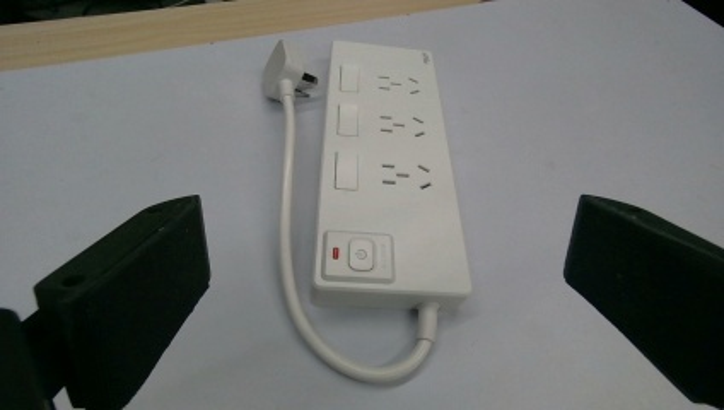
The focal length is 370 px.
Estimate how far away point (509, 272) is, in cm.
23.3
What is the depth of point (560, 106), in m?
0.33
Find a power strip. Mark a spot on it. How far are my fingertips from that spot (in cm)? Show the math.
Where the fingertips would meet: at (395, 226), depth ≈ 11.2 cm
Power strip: at (390, 263), depth ≈ 19.7 cm
Forward = object depth - fingertip depth = 19.7 - 11.2 = 8.5 cm
Right of the fingertips ≈ 0.5 cm
Down from the fingertips ≈ 2.5 cm
Total distance = √(forward² + right² + down²) = √(8.5² + 0.5² + 2.5²) = 8.9 cm
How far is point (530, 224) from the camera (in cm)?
25.6
